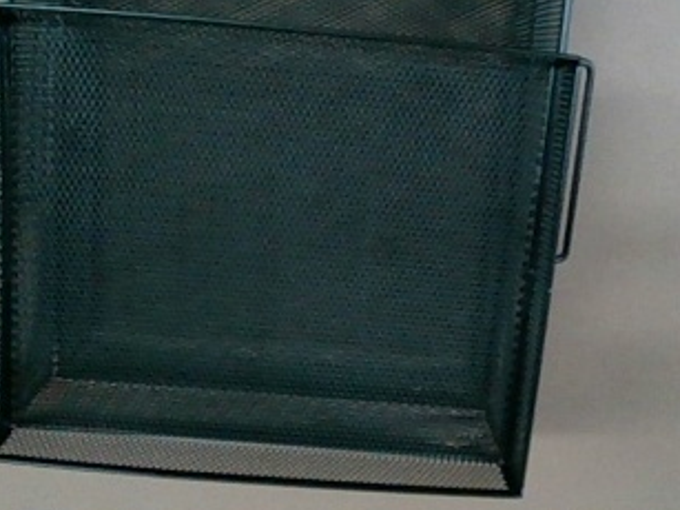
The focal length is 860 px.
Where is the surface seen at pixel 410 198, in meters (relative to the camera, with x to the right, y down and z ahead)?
(0.040, -0.032, 0.482)

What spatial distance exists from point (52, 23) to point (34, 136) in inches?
2.37

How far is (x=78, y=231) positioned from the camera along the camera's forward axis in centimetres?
48.8

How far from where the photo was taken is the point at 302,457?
406 millimetres

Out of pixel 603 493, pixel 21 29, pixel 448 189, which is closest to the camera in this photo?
pixel 21 29

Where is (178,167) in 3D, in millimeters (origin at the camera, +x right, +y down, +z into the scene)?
(-92, -50, 493)

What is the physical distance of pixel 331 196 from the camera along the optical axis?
49.1cm

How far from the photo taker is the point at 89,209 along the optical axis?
0.490 m

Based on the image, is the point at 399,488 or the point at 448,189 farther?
the point at 448,189

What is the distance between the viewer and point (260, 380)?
0.526 meters

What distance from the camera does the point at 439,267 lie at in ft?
1.603

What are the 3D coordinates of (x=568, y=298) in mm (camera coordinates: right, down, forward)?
(141, 26, 526)

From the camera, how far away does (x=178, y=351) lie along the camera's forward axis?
0.523 metres

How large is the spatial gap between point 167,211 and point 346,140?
112 mm

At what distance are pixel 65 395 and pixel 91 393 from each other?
1.3 cm

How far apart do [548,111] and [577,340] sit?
0.649ft

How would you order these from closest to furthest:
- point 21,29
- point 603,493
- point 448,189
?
point 21,29 → point 448,189 → point 603,493

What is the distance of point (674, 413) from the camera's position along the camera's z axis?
21.36 inches

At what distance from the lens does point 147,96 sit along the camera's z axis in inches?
18.84

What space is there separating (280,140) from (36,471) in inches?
10.48

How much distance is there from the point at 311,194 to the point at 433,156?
0.241 ft

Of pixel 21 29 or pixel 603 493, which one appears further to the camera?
pixel 603 493

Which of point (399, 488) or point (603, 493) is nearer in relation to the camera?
point (399, 488)
